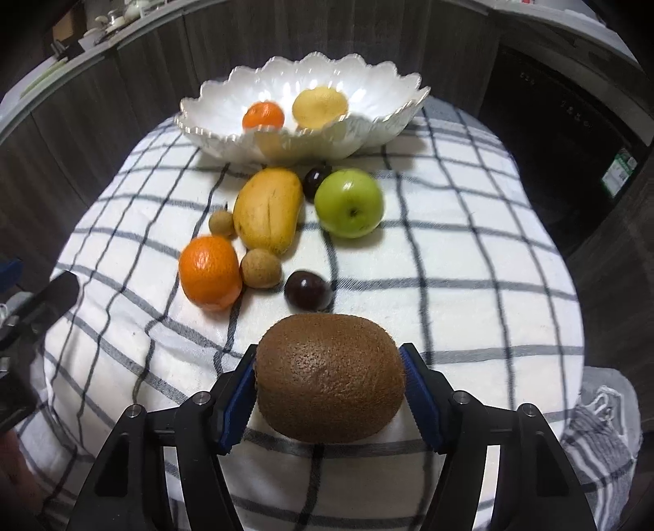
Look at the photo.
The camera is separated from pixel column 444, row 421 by 2.4 inches.
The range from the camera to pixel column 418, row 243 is 7.1 inches.
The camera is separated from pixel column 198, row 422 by 2.3 inches.
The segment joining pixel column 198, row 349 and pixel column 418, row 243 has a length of 6.7 inches.
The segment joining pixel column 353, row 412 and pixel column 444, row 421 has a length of 1.2 inches.
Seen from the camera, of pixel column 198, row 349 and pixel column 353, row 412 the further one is pixel column 198, row 349.
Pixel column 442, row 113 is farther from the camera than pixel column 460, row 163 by 2.7 inches.
